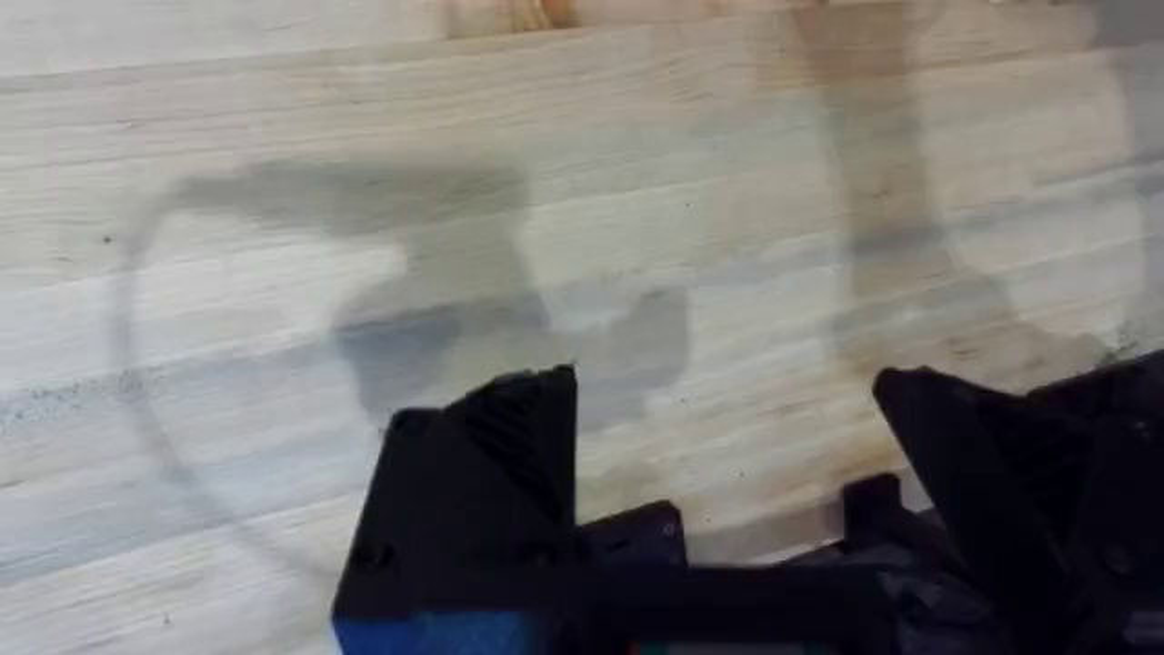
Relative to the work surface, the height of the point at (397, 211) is 0.0 centimetres.
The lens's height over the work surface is 36.9 centimetres.
